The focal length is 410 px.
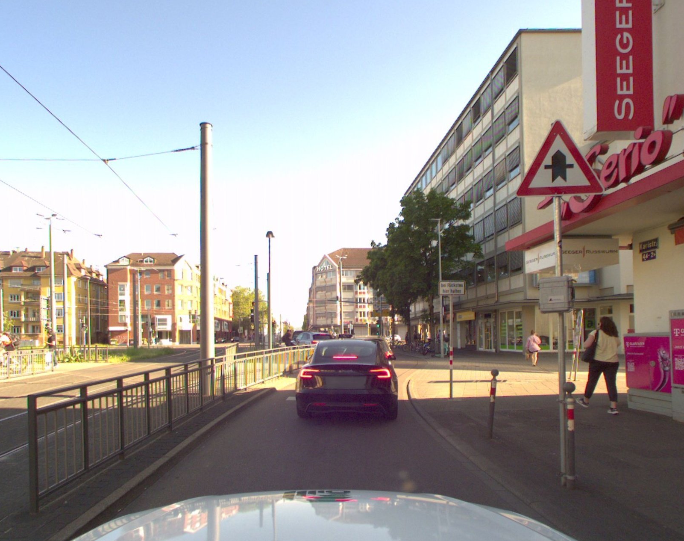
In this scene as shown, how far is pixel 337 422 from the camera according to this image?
6723 mm

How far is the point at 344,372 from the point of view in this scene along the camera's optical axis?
679cm

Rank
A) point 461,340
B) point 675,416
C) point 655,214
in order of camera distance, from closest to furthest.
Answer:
point 675,416
point 655,214
point 461,340

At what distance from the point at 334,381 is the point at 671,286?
6031 millimetres

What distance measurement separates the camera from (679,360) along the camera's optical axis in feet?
22.1

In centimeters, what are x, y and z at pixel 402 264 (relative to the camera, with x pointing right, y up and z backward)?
(397, 22, -2896)

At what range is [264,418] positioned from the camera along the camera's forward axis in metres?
7.15

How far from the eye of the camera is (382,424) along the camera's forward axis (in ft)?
21.9

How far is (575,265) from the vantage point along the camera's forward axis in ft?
28.9

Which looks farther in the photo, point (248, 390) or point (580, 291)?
point (580, 291)

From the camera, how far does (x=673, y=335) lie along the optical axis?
22.5 feet

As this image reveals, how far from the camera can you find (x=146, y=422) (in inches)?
195

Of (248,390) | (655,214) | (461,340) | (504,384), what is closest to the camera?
(655,214)

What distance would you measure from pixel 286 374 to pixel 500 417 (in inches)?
297

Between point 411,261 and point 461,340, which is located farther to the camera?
point 461,340

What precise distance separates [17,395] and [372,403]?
30.2 feet

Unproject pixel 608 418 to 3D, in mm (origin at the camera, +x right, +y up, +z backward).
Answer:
(4290, -2394, -6807)

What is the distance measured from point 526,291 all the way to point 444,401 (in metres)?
19.8

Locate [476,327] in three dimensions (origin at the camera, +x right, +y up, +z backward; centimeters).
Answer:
(1047, -461, -3348)

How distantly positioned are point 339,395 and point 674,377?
5288 millimetres

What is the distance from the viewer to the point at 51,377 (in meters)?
13.7

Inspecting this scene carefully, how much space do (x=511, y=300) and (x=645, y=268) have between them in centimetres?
1668

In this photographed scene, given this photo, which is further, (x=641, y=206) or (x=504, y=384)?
(x=504, y=384)
